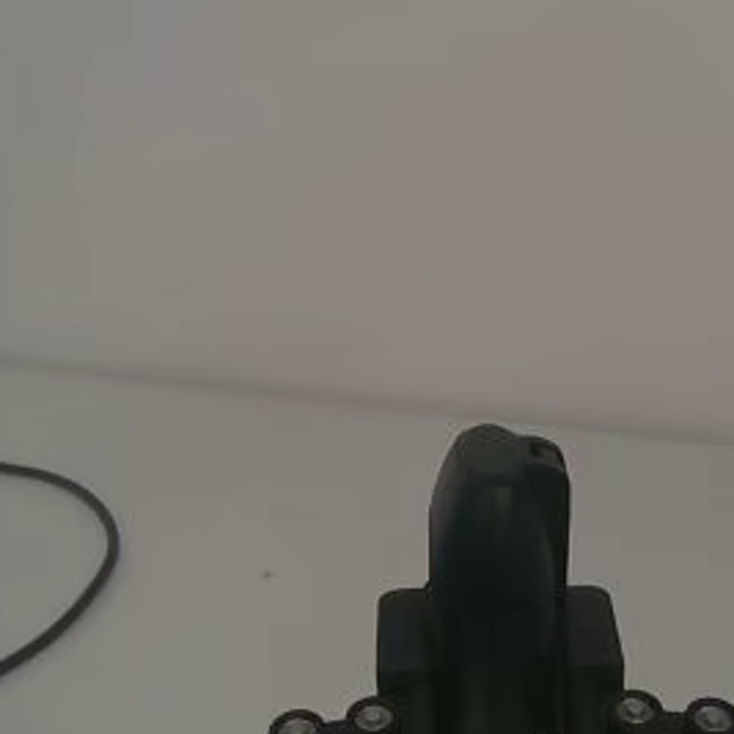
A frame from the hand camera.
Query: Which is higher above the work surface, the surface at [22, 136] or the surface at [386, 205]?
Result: the surface at [22, 136]
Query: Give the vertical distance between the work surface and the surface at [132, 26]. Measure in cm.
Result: roughly 19.4 centimetres
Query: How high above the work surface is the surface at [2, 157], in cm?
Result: roughly 12.2 centimetres
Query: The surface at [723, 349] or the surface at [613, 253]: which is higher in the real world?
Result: the surface at [613, 253]
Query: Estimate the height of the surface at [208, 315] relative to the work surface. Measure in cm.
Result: roughly 3.9 centimetres
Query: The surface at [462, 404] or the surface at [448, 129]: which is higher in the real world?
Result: the surface at [448, 129]
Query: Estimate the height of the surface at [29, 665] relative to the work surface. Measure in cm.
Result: roughly 0.0 centimetres
